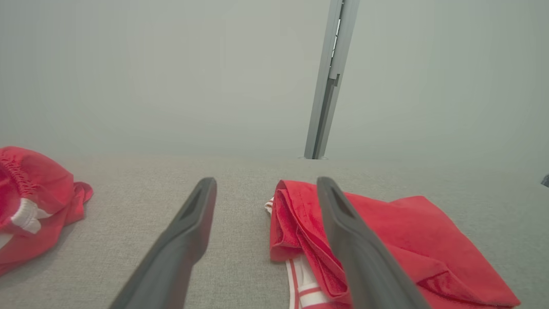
> Next, the distance between pixel x=263, y=0 and pixel x=508, y=121. [m] Round it.
Roughly 0.87 m
> Tell me the distance from the camera to pixel x=508, y=121. [m] Round it.
Roughly 0.83 m
> between pixel x=107, y=219 and pixel x=60, y=150 which is further from camera
Pixel x=60, y=150
> How far off is pixel x=263, y=0 from whoever took this picture in m? Round it.
Roughly 0.62 m
> What depth would a depth sensor at the camera report for pixel x=455, y=25 in m? Round it.
Roughly 0.69 m
> Q: distance between pixel x=432, y=254 and pixel x=107, y=219 in m? Round it.
Roughly 0.34 m
> What's the depth of pixel x=365, y=159 in this frame in m? Round it.
Roughly 0.83 m
